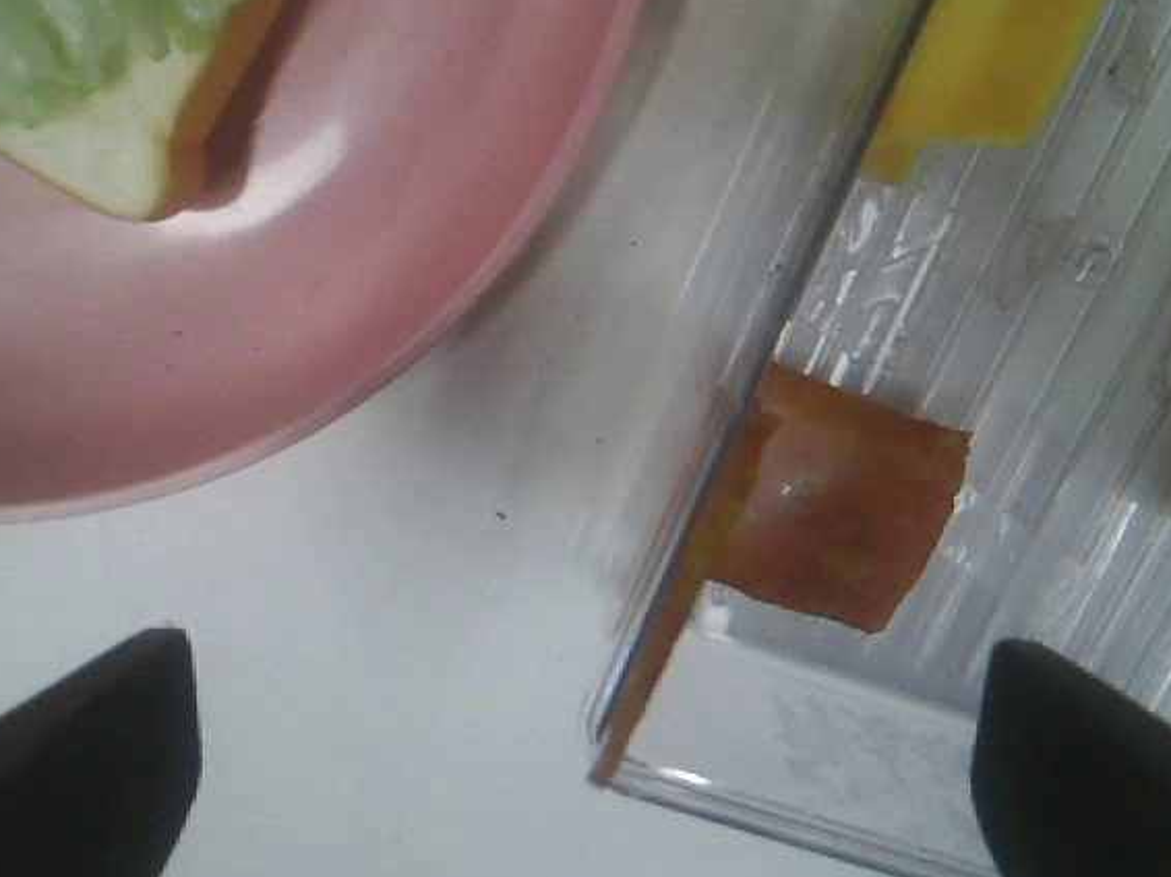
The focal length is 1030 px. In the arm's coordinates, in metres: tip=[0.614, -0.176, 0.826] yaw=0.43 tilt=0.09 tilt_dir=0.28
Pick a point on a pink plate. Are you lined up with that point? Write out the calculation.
Pink plate: at (121, 360)
Spot straight below the gripper: (549, 452)
Offset right in the picture: about -0.073 m
Offset up in the picture: about 0.020 m
Picture right, in the arm's axes = (cos(yaw), sin(yaw)) = (cos(0.43), sin(0.43)) = (0.909, 0.417)
Picture up, in the arm's axes = (-sin(yaw), cos(yaw)) = (-0.417, 0.909)
Move = offset right * picture right + offset up * picture up = -0.073 * (0.909, 0.417) + 0.020 * (-0.417, 0.909) = (-0.075, -0.012) m
Goal = tip + move = (0.614, -0.176) + (-0.075, -0.012) = (0.539, -0.188) m
Length of the move = sqrt((-0.075)^2 + (-0.012)^2) = 0.076 m
Lined up (within 0.02 m)? 0.076 >= 0.02, so no
